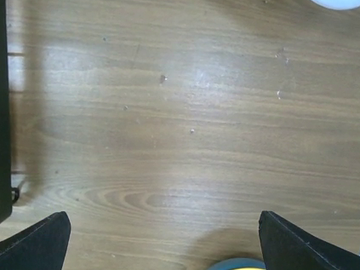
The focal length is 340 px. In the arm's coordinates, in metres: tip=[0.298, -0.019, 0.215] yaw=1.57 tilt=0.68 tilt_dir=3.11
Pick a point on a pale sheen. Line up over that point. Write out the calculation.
Pale sheen: at (191, 71)
Spot straight below the gripper: (164, 157)
Offset right in the picture ≈ 0.028 m
Offset up in the picture ≈ 0.086 m
Picture right, in the arm's axes = (cos(yaw), sin(yaw)) = (cos(1.57), sin(1.57)) = (0.001, 1.000)
Picture up, in the arm's axes = (-sin(yaw), cos(yaw)) = (-1.000, 0.001)
Move = offset right × picture right + offset up × picture up = 0.028 × (0.001, 1.000) + 0.086 × (-1.000, 0.001) = (-0.086, 0.028) m
Target = tip + move = (0.298, -0.019) + (-0.086, 0.028) = (0.212, 0.009) m
Distance to move = √((-0.086)² + 0.028²) = 0.090 m
Lined up already (within 0.02 m)? 0.090 ≥ 0.02, so no
